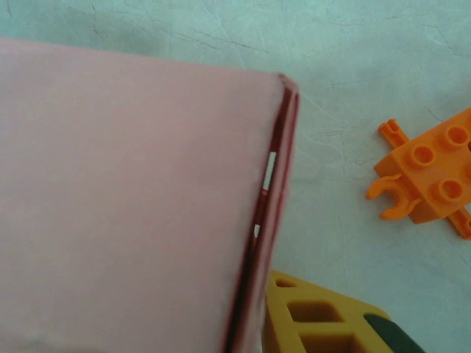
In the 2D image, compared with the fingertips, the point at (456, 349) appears lower.
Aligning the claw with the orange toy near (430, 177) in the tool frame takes 7.7 cm to the right and 2.3 cm up.
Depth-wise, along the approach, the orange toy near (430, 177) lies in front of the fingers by 3.4 cm.
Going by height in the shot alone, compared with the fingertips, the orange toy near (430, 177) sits higher.
